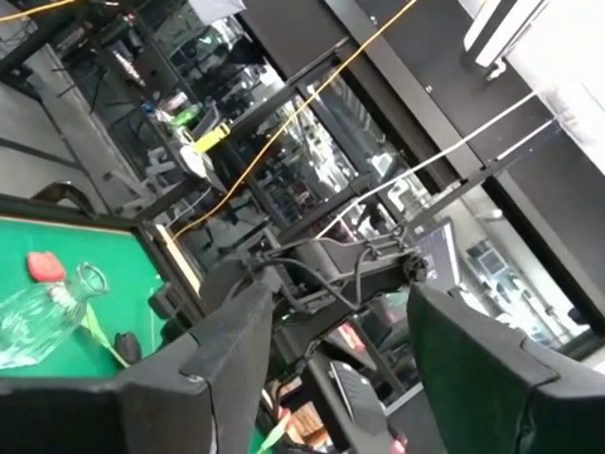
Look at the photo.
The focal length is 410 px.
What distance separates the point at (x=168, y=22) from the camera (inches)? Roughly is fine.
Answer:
138
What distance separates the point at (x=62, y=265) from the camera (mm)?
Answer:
526
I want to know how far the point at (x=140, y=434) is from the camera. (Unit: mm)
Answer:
40
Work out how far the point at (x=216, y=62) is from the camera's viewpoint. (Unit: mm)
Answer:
3527
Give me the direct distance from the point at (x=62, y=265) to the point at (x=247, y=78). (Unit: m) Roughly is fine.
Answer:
3.30
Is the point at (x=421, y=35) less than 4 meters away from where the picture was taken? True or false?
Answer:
True.
